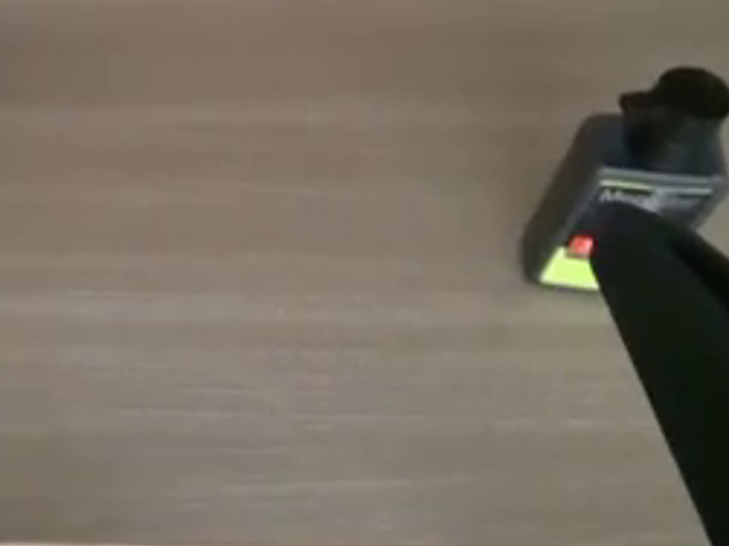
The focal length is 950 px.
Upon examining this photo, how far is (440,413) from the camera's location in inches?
18.87

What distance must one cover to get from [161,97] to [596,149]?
25.3cm

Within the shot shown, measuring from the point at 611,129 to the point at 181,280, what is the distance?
0.216 metres

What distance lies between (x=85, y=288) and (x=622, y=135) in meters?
0.266

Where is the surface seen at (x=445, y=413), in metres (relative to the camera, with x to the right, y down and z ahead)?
(0.037, 0.069, 0.480)

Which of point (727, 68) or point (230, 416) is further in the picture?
point (727, 68)

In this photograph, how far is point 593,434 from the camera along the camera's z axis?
19.21 inches

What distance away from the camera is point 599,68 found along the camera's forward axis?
628mm

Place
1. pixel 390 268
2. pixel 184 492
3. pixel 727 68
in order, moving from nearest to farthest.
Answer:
pixel 184 492 → pixel 390 268 → pixel 727 68

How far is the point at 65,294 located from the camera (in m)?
0.478

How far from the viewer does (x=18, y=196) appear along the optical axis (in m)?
0.508

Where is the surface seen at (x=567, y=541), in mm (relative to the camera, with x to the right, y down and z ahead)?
(88, 122, 456)

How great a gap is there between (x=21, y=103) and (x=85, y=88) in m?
0.040

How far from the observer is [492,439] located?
1.563ft

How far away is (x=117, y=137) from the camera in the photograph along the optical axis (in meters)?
0.541

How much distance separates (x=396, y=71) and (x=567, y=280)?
0.572 feet

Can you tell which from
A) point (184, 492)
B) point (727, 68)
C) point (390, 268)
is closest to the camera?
point (184, 492)

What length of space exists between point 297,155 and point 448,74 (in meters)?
0.116

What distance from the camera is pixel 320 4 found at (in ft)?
2.057

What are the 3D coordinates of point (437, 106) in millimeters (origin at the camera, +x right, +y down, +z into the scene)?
(40, -100, 591)

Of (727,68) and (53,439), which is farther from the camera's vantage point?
(727,68)

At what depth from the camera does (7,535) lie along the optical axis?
0.405 m

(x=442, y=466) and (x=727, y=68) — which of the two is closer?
(x=442, y=466)
